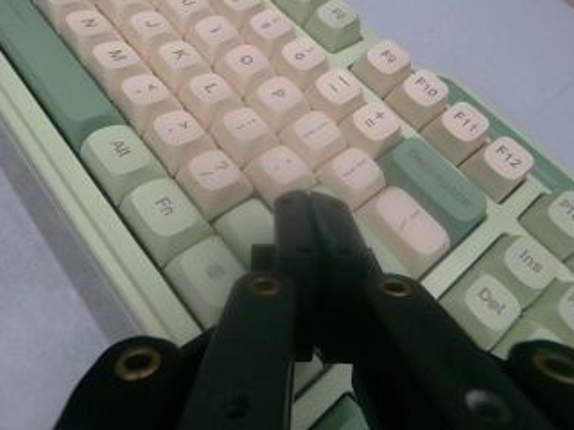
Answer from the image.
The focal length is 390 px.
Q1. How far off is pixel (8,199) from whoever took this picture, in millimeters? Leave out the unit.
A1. 125

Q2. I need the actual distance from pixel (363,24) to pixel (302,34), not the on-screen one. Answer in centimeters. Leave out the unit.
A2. 3.1

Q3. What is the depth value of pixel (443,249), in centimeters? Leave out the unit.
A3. 12.0

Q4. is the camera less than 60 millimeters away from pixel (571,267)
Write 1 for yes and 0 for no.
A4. 0

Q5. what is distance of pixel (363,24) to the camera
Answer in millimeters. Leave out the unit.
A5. 169

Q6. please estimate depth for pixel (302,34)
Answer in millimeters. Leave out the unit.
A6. 158

